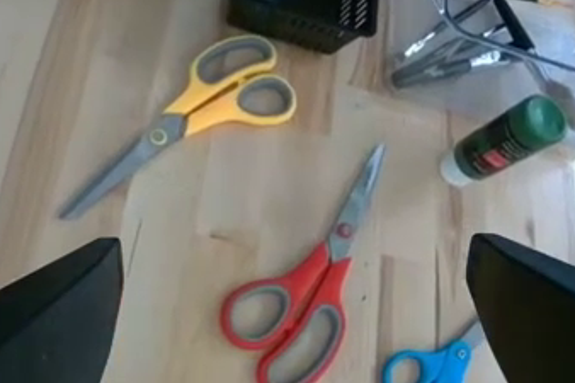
Suppose the small green-capped paint bottle seen at <526, 130> is centered in the frame; which way should the camera turn to center the red scissors instead, left or right? Format: JSON
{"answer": "left"}
If the small green-capped paint bottle seen at <526, 130> rolls and bumps the red scissors, does the red scissors get pushed right or left as the camera sees it? Format: JSON
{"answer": "left"}
